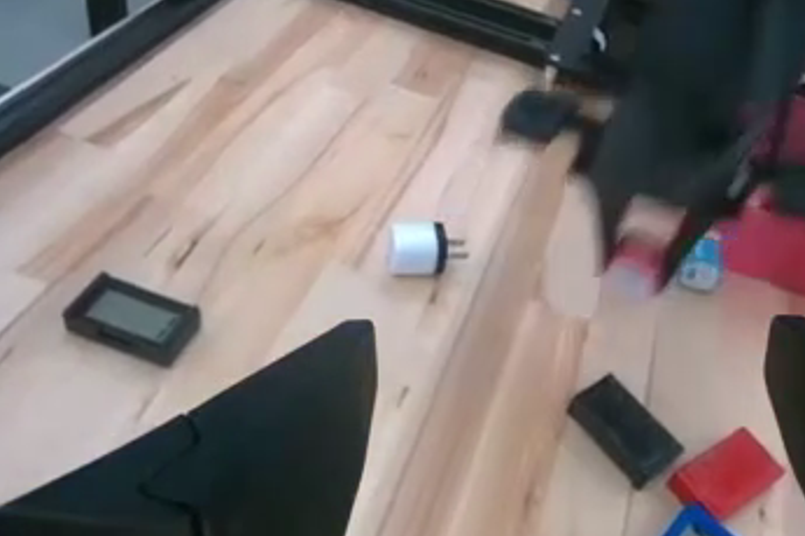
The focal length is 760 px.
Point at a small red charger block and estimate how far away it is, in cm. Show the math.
Location: (729, 476)
Edge pixels: (709, 451), (743, 503)
Size in the image = sqrt((743 - 709)^2 + (503 - 451)^2) = 62 px
True size: about 3.3 cm
Distance from the camera = focal length * true size / size in the image = 760 * 3.3 / 62 = 40.5 cm
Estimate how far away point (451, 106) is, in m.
0.665
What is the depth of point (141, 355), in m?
0.413
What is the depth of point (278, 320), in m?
0.456
